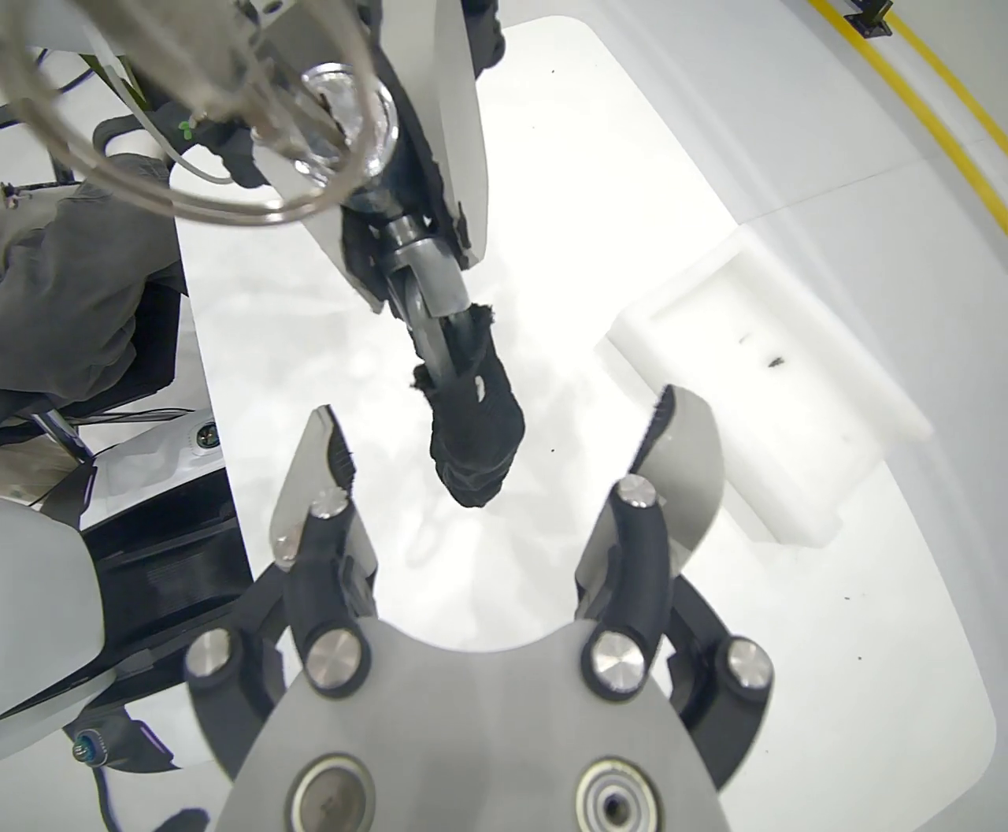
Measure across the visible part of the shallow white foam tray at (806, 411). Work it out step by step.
Actual size ≈ 25.9 cm
Edges: (674, 277), (856, 485)
Size in pixels = √((856 - 674)² + (485 - 277)²) = 276 px
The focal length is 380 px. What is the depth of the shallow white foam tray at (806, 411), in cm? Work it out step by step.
Depth = focal length × actual size / size in pixels = 380 × 25.9 / 276 = 35.7 cm
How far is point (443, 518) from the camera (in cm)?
35.2
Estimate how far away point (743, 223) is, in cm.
106.8
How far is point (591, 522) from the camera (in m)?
0.344
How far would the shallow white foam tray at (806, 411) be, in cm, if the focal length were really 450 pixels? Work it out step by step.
Depth = focal length × actual size / size in pixels = 450 × 25.9 / 276 = 42.2 cm
